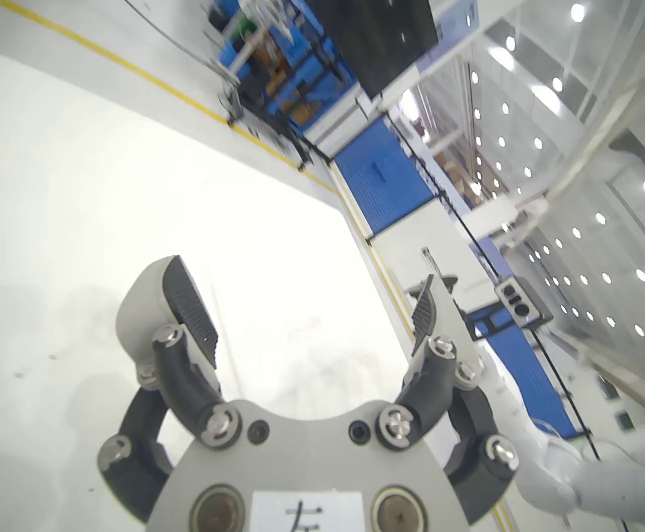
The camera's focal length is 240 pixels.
- farther target (point <301, 16>, point <393, 9>): point <301, 16>
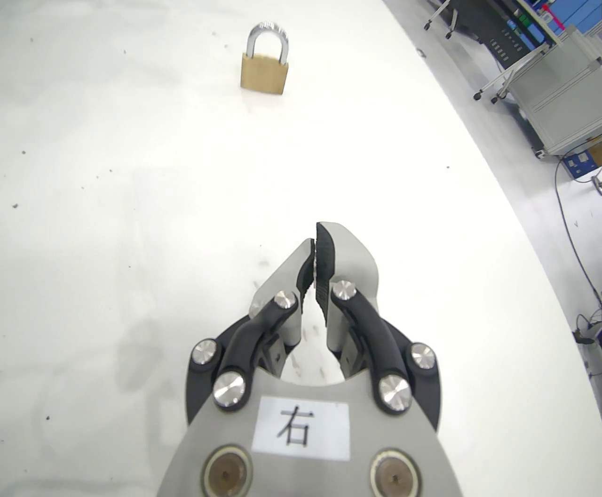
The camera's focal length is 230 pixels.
- farther target (point <413, 305>, point <146, 359>): point <413, 305>
